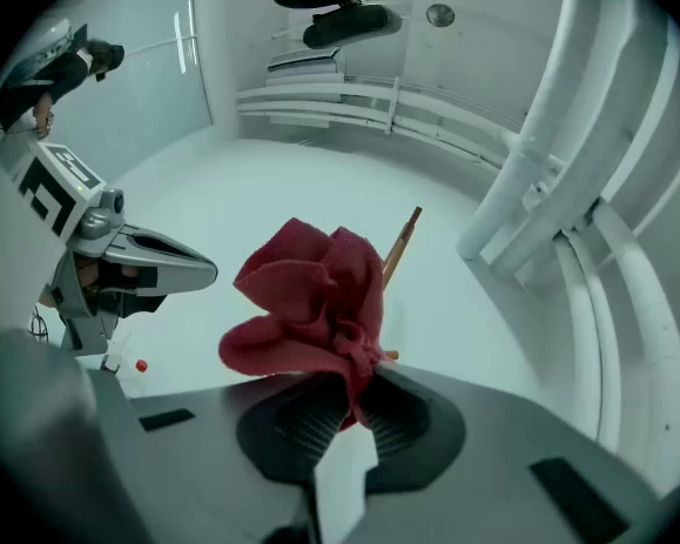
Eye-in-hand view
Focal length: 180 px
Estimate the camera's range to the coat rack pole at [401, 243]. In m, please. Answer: 0.431 m.
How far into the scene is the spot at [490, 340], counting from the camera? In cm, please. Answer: 49.0 cm.
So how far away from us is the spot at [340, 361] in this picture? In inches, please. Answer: 3.5 in.
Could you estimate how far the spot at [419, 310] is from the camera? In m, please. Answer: 0.574 m.
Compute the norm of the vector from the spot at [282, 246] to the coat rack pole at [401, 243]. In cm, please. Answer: 38.9 cm.
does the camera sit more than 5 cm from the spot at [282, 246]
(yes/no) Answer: Yes.
